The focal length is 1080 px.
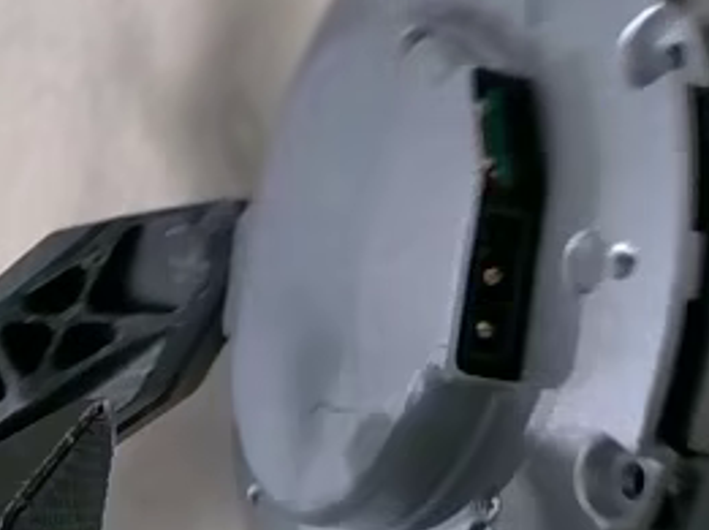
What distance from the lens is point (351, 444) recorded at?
94 millimetres

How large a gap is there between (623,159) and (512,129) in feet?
0.05

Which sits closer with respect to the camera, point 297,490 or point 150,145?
point 297,490

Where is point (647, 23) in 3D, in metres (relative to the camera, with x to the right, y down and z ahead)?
(0.021, -0.017, 0.077)

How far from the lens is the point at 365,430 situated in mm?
93

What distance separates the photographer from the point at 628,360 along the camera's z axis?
0.251ft

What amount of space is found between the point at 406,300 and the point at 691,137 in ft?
0.10

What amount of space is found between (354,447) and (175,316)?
0.05 metres

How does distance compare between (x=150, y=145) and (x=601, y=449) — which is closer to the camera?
(x=601, y=449)

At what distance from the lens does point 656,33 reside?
3.02 inches

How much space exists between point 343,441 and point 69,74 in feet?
0.75

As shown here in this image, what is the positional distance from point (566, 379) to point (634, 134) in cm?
2.0

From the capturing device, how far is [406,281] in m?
0.09

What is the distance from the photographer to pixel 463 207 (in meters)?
0.09

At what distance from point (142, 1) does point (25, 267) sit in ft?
0.43

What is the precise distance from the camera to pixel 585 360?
0.08 metres

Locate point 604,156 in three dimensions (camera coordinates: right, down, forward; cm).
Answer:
(1.8, -0.8, 8.0)

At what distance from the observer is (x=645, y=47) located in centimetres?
7.7

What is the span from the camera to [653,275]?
7.5 centimetres

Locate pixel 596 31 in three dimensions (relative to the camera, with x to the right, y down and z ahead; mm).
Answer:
(18, -18, 81)
